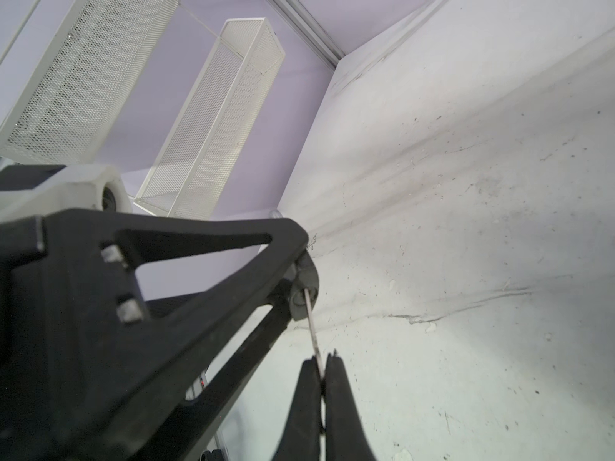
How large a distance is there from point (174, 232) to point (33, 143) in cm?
45.3

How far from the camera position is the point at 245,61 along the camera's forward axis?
0.381 meters

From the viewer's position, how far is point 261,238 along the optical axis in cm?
10.4

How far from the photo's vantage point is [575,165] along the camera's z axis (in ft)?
0.577

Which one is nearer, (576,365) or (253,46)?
(576,365)

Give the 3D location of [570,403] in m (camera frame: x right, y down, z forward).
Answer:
(0.148, 0.091, 0.141)

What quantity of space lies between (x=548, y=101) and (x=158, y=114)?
0.539 m

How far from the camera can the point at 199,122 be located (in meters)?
0.479

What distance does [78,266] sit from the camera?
68mm

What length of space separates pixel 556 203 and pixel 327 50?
0.592 m

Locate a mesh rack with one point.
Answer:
[211,120]

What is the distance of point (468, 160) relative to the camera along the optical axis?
243 millimetres

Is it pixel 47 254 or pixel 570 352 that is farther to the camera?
pixel 570 352

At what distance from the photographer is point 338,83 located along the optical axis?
1.814ft

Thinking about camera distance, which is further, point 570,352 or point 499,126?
point 499,126

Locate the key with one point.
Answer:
[310,319]

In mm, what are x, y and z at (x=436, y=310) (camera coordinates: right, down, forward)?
(110, 64, 218)

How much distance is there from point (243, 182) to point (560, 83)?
0.504 meters

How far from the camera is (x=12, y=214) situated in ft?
0.333
